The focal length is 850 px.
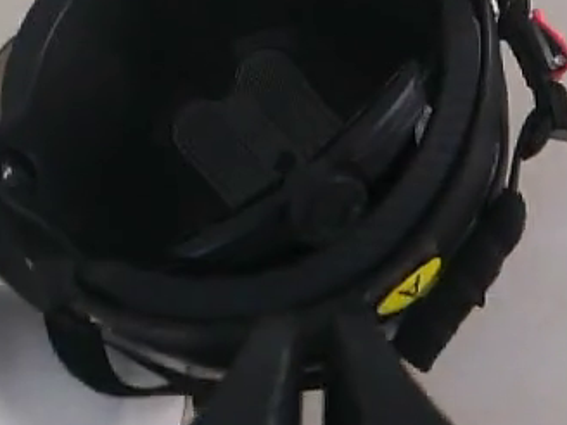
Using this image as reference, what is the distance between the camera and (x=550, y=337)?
0.38 m

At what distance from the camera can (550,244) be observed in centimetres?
39.9

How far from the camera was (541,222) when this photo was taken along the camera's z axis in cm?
40.6

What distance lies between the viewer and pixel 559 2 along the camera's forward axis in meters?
0.46

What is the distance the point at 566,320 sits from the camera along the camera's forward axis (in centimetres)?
38.2

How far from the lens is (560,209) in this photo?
15.95 inches

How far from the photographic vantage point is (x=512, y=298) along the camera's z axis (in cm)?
39.5

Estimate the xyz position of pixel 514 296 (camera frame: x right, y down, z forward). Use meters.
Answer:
(0.106, 0.038, 0.395)

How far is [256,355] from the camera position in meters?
0.11

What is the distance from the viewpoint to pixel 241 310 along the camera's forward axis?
0.22 m
